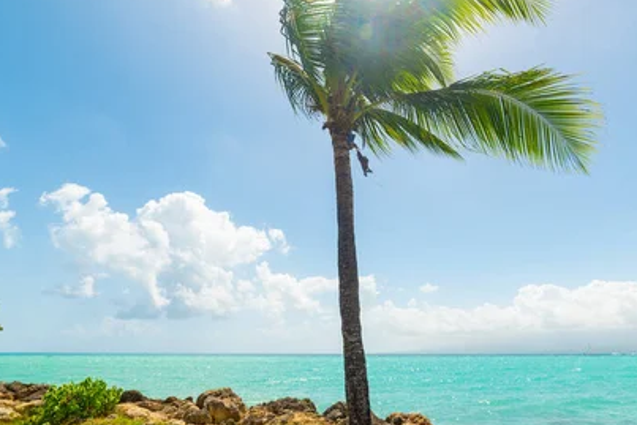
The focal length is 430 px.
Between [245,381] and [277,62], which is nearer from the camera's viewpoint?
[277,62]

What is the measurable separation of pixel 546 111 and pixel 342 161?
11.0ft

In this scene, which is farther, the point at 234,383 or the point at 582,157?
the point at 234,383

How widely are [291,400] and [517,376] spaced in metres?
73.1

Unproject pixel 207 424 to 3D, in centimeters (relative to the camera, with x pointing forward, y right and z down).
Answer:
(1734, -428, 832)

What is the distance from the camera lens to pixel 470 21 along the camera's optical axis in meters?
6.96

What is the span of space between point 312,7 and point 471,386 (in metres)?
61.4

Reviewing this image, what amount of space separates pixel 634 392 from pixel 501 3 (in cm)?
5700

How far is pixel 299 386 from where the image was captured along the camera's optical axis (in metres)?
59.6

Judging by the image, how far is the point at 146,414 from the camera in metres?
15.6

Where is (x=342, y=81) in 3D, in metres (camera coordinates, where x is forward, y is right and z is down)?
(7.01, 0.42, -2.20)

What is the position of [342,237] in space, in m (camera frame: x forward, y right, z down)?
(6.61, 0.40, 0.37)

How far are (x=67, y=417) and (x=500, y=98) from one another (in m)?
17.1

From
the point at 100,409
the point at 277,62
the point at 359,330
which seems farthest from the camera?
the point at 100,409

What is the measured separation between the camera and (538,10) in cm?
651

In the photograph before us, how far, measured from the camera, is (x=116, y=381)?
67.1m

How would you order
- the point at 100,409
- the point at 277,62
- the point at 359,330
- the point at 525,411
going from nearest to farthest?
1. the point at 359,330
2. the point at 277,62
3. the point at 100,409
4. the point at 525,411

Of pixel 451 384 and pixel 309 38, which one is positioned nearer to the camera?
pixel 309 38

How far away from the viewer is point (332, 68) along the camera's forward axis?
691 centimetres

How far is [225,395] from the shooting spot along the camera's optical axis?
20623 mm

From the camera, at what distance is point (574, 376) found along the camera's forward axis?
7767 cm

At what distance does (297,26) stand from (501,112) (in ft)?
12.1

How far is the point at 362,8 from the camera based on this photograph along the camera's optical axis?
6.55 meters
